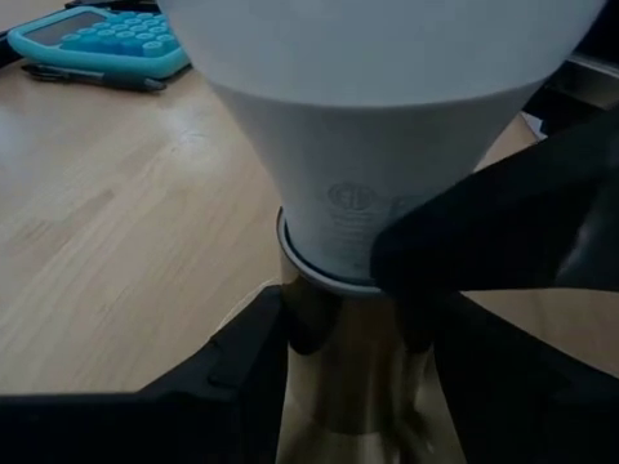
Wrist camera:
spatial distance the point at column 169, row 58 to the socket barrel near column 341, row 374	32.1 cm
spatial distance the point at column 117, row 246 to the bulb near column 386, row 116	18.1 cm
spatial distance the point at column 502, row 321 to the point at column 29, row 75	42.7 cm
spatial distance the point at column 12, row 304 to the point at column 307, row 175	17.1 cm
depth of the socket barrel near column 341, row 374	9.9 cm
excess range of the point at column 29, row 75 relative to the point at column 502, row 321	28.3 cm
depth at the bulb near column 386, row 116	5.1 cm
